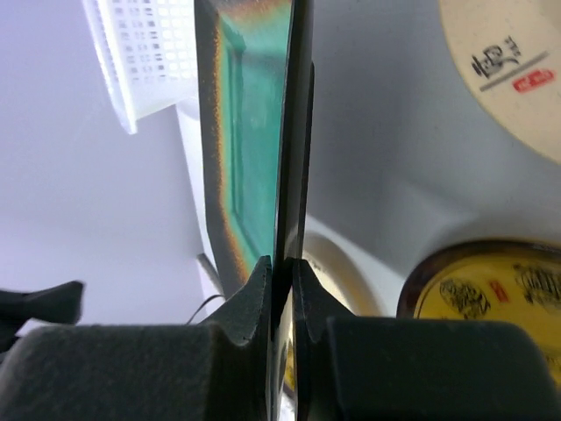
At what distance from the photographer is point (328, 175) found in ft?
0.816

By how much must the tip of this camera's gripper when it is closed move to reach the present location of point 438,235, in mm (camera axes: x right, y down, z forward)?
(80, -12, 25)

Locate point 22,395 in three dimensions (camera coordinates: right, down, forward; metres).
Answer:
(-0.023, 0.016, 0.030)

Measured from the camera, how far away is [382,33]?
0.562ft

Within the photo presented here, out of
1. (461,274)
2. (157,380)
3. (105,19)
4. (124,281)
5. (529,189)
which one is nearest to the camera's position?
(157,380)

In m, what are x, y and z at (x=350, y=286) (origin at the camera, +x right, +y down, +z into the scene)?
(0.050, 0.056, 0.262)

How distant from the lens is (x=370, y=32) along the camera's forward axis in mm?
178

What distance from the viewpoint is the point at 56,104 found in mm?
574

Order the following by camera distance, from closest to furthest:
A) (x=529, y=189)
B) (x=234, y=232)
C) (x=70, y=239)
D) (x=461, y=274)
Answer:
(x=529, y=189) → (x=461, y=274) → (x=234, y=232) → (x=70, y=239)

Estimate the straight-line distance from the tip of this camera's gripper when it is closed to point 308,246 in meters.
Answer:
0.157

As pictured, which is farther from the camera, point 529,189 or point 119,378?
point 529,189

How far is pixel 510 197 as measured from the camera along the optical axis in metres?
0.136

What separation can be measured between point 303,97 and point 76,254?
73.7cm

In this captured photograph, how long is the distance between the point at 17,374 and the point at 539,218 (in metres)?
0.156

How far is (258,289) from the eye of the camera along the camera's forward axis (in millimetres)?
103

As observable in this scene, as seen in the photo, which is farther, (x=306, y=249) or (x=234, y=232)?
(x=306, y=249)

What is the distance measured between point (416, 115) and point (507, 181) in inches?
2.06

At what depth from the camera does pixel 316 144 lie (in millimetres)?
252

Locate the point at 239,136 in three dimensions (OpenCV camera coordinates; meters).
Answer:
(-0.029, -0.049, 0.223)

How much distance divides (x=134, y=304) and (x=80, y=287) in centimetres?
45.2

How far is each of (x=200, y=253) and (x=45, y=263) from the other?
0.312m

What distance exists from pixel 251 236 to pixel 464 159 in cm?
13.4

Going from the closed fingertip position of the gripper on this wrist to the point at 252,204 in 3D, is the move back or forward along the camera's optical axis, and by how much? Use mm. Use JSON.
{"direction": "forward", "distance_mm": 72}

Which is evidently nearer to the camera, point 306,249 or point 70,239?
point 306,249

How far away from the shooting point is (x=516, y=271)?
139 mm

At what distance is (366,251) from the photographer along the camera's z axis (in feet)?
0.761

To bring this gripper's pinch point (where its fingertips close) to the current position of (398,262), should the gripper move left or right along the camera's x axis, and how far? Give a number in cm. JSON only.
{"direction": "right", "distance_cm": 7.0}
